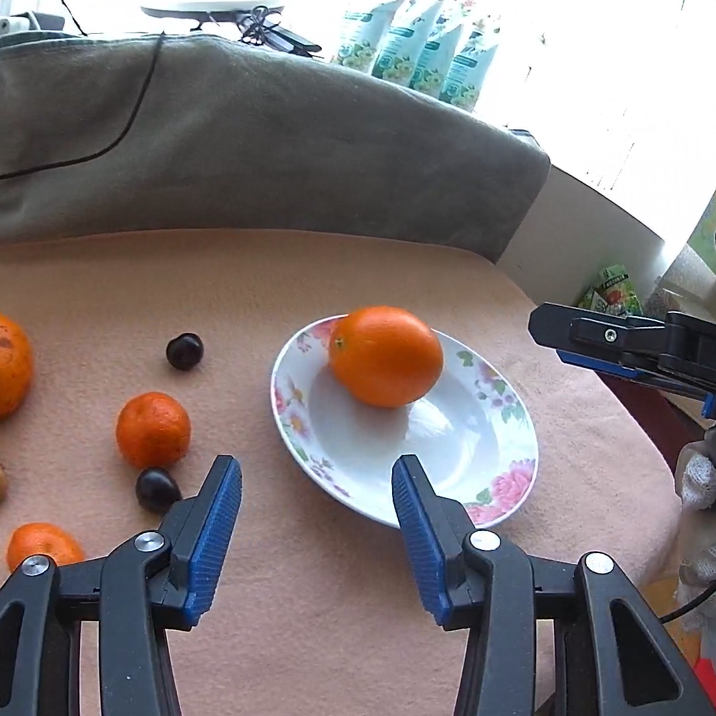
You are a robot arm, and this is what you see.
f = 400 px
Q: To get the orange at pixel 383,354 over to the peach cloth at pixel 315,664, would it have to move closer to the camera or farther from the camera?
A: closer
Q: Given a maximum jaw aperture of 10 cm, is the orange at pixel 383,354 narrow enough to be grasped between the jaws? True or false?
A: true
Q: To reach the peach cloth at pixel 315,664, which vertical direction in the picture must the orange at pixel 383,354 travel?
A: down
